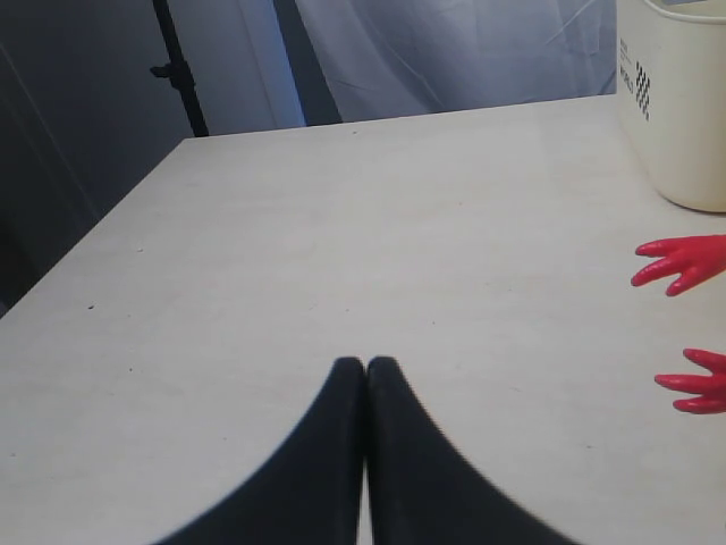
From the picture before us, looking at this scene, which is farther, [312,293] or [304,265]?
[304,265]

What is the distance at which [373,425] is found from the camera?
89mm

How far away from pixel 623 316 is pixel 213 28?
960 millimetres

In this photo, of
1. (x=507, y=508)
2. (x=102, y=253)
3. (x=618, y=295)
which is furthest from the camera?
(x=102, y=253)

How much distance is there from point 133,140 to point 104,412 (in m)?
0.879

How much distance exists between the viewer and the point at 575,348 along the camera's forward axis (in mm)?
336

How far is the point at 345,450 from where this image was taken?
80mm

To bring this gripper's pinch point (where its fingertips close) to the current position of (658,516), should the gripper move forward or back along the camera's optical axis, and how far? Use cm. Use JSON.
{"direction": "forward", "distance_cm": 13.0}

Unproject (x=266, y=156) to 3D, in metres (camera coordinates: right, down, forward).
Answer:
(-0.114, -0.108, 0.664)

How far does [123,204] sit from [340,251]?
0.972ft

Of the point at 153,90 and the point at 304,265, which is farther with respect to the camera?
the point at 153,90

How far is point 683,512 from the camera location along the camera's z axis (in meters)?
0.249

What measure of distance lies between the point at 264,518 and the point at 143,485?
0.959ft

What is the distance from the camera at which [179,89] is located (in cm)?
80.1

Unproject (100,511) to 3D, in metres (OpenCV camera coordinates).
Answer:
(-0.141, 0.143, 0.305)

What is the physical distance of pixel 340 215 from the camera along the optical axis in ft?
1.695

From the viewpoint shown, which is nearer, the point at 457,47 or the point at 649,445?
the point at 649,445

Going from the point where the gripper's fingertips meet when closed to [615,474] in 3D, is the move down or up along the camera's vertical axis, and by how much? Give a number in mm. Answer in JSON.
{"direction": "down", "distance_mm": 77}

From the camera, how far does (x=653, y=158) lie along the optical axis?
445 mm

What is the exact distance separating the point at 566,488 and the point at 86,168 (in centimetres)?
120.6

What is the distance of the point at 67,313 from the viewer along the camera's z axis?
0.464 meters

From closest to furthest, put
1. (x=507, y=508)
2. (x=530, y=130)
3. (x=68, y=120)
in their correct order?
(x=507, y=508) < (x=530, y=130) < (x=68, y=120)

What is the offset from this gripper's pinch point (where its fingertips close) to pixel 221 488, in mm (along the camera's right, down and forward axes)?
(-77, 98, 183)

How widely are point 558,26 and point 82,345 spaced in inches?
26.31

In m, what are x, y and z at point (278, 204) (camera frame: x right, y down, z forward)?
(-0.083, -0.041, 0.556)

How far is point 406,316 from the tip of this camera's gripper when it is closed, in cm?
26.9

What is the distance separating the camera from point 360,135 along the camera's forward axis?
26.13 inches
